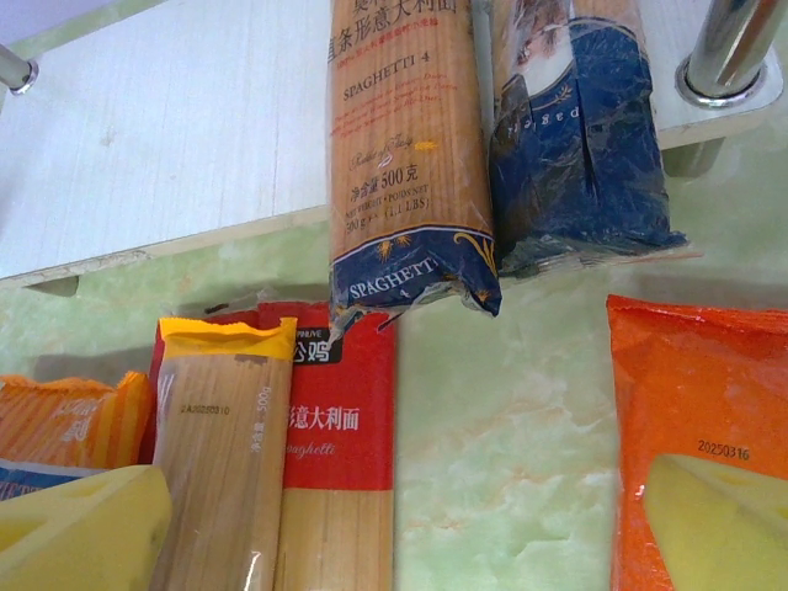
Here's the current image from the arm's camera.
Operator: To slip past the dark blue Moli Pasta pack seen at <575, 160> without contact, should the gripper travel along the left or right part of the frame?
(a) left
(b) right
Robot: (a)
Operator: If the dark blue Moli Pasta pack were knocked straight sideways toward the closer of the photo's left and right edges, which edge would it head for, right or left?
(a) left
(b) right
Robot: (b)
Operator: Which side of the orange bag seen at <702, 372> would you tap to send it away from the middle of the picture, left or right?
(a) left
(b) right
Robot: (a)
